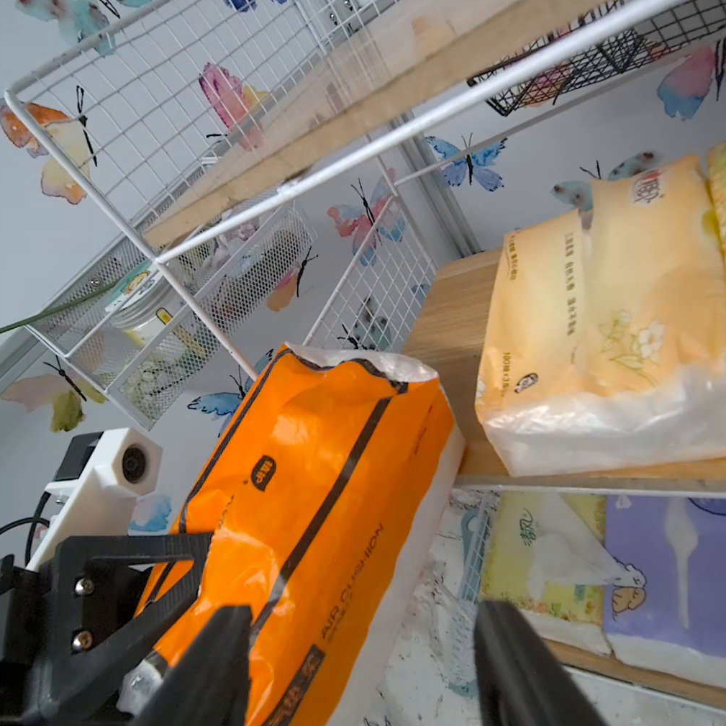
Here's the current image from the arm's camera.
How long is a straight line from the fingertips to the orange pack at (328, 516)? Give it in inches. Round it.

3 inches.

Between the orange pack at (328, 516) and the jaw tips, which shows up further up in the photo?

The orange pack at (328, 516).

